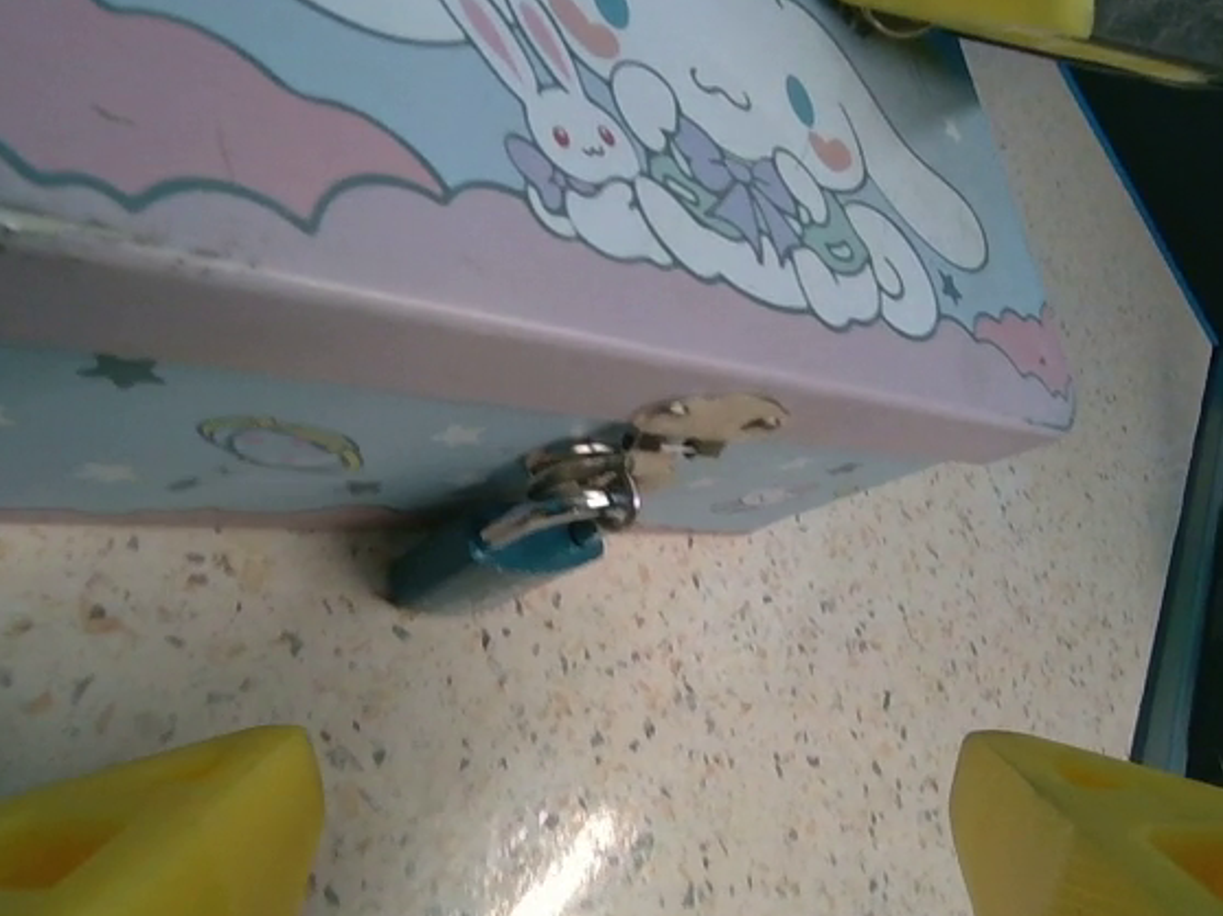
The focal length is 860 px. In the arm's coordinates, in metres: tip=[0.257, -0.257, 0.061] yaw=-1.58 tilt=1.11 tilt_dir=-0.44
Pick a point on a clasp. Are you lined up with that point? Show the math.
Clasp: at (689, 426)
Where the gripper would land if it went straight down: (419, 807)
Gap right in the picture: about 0.001 m
Gap up in the picture: about 0.040 m
Picture right, in the arm's axes = (cos(yaw), sin(yaw)) = (cos(-1.58), sin(-1.58)) = (-0.009, -1.000)
Picture up, in the arm's axes = (-sin(yaw), cos(yaw)) = (1.000, -0.009)
Move = gap right * picture right + gap up * picture up = 0.001 * (-0.009, -1.000) + 0.040 * (1.000, -0.009) = (0.040, -0.001) m
New position = tip + move = (0.257, -0.257) + (0.040, -0.001) = (0.297, -0.258) m
Distance to move = sqrt(0.040^2 + (-0.001)^2) = 0.040 m
Lined up (within 0.02 m)? 0.040 >= 0.02, so no
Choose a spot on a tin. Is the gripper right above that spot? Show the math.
Tin: at (362, 266)
Where the gripper would land if it went straight down: (419, 807)
Gap right in the picture: about -0.046 m
Gap up in the picture: about 0.032 m
Picture right, in the arm's axes = (cos(yaw), sin(yaw)) = (cos(-1.58), sin(-1.58)) = (-0.009, -1.000)
Picture up, in the arm's axes = (-sin(yaw), cos(yaw)) = (1.000, -0.009)
Move = gap right * picture right + gap up * picture up = -0.046 * (-0.009, -1.000) + 0.032 * (1.000, -0.009) = (0.032, 0.046) m
New position = tip + move = (0.257, -0.257) + (0.032, 0.046) = (0.289, -0.211) m
Distance to move = sqrt(0.032^2 + 0.046^2) = 0.056 m
Lined up (within 0.02 m)? 0.056 >= 0.02, so no
